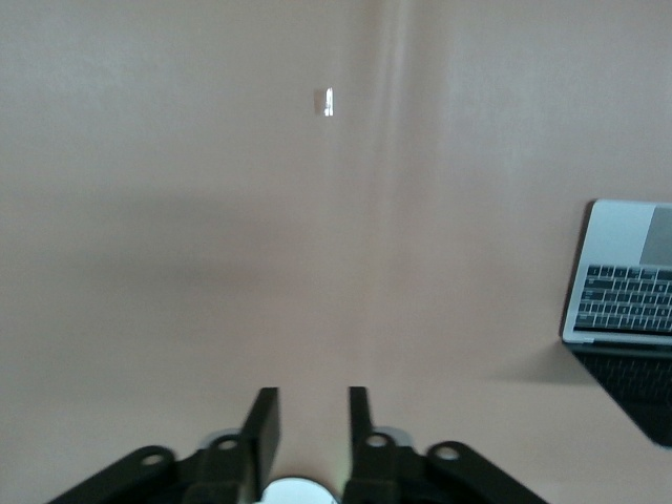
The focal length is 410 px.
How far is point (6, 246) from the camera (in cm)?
58.5
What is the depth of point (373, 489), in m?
0.092
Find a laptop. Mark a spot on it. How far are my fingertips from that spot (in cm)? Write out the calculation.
Where the fingertips would meet: at (313, 410), depth ~ 16.4 cm
Laptop: at (616, 320), depth ~ 58.8 cm
Forward = object depth - fingertip depth = 58.8 - 16.4 = 42.4 cm
Right of the fingertips ~ 41.5 cm
Down from the fingertips ~ 3.1 cm
Total distance = sqrt(forward**2 + right**2 + down**2) = sqrt(42.4**2 + 41.5**2 + 3.1**2) = 59.4 cm
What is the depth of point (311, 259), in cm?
57.9
